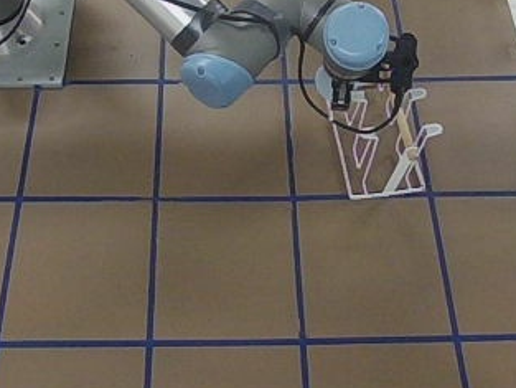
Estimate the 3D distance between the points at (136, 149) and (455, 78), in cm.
62.9
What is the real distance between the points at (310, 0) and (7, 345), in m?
0.696
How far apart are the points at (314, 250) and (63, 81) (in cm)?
56.9
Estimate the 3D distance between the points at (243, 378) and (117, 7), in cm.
75.4
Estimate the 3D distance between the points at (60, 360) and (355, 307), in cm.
46.7
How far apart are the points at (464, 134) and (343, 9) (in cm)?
53.4
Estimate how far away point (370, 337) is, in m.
0.947
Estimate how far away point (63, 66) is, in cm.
118.8
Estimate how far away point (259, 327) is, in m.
0.956
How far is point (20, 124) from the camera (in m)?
1.138
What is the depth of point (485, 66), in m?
1.191
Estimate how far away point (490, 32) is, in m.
1.231
